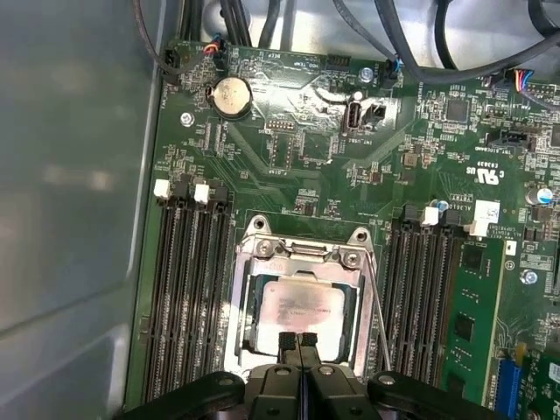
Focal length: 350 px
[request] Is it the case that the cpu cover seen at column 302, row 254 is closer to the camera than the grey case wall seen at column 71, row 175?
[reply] No
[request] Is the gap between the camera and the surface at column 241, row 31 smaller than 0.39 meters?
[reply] Yes
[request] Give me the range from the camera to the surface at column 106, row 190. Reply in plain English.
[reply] About 0.152 meters from the camera.
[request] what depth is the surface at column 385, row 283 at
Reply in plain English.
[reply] It's about 0.186 meters away.
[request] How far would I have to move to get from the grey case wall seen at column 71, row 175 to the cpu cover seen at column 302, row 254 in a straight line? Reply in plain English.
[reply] It comes to 0.111 meters.
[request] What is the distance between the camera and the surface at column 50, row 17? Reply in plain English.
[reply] It's 0.106 meters away.
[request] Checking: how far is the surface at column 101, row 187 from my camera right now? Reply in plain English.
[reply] That's 0.147 meters.
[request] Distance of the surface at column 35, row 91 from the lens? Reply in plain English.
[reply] Looks like 0.103 meters.
